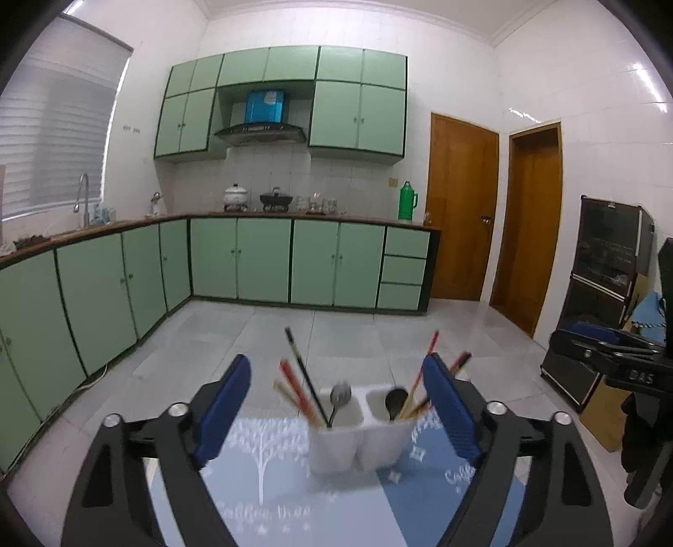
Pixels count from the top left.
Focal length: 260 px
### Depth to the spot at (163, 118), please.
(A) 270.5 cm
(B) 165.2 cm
B

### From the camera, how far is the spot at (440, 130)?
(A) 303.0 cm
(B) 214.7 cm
B

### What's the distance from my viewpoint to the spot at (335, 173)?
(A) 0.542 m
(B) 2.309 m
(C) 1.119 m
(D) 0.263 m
B

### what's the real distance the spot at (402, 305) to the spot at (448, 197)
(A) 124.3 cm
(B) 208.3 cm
A

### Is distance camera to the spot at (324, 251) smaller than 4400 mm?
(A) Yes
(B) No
A

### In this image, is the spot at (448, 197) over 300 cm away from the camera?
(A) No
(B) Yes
A

